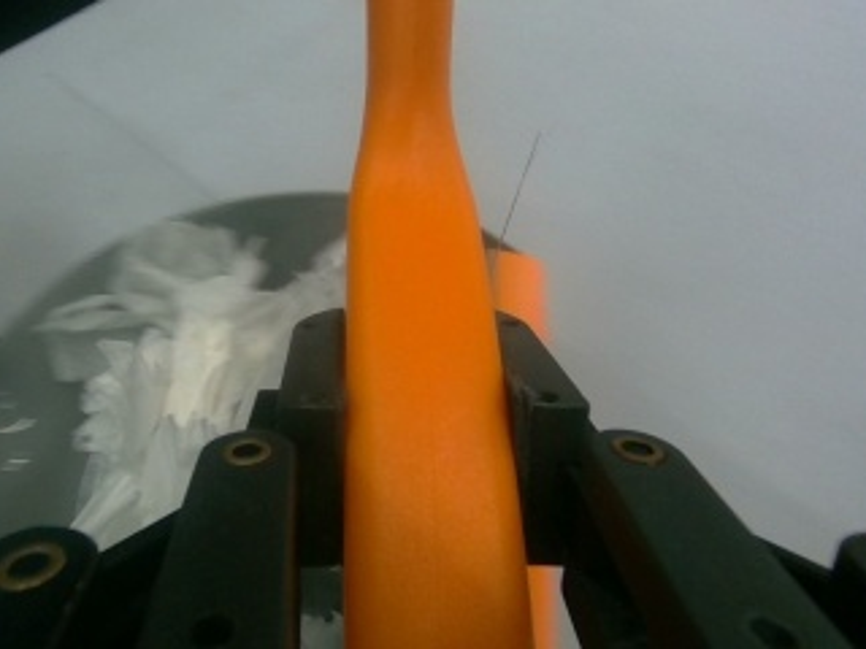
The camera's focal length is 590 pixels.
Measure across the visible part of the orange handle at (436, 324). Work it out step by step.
Physical size ≈ 2.2 cm
Endpoints: (347, 324), (493, 324)
Apparent size = 493 - 347 = 146 px
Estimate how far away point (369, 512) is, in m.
0.075
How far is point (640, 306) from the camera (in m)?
0.182
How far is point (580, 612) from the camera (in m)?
0.074
